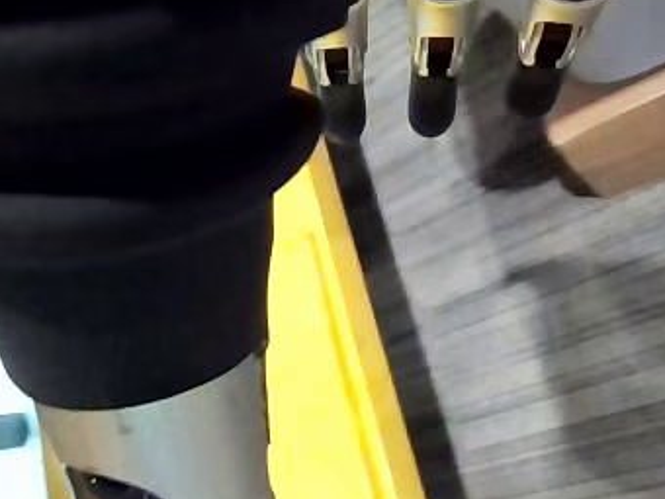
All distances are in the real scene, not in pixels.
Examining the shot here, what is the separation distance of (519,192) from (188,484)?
2.040 ft

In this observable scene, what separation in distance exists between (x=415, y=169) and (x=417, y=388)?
26.5 centimetres

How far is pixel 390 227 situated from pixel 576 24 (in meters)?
0.610

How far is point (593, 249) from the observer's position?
595mm

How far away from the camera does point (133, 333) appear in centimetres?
6.3

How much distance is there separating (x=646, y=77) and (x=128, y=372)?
421 mm

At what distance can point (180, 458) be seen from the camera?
0.239ft

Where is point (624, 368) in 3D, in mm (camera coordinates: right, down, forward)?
(281, 115, 563)

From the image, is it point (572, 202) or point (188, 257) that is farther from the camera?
point (572, 202)

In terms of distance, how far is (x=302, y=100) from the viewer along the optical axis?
6.4 cm

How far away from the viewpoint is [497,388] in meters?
0.635

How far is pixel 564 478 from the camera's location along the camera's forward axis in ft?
1.913

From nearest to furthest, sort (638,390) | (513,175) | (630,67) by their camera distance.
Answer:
(630,67), (638,390), (513,175)

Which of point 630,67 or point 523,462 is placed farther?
point 523,462

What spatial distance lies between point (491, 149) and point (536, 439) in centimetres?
31.8

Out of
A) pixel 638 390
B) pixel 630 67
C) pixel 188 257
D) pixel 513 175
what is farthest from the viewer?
pixel 513 175

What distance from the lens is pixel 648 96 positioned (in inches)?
15.52

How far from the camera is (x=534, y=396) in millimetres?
611

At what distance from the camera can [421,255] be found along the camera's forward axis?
0.713 meters

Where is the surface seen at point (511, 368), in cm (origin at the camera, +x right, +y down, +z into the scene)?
(19.2, 12.7, 62.8)

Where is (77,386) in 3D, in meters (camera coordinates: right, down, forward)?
(-0.028, 0.015, 0.065)

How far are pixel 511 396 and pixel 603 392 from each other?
9.2 cm

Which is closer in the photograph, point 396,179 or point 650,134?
point 650,134
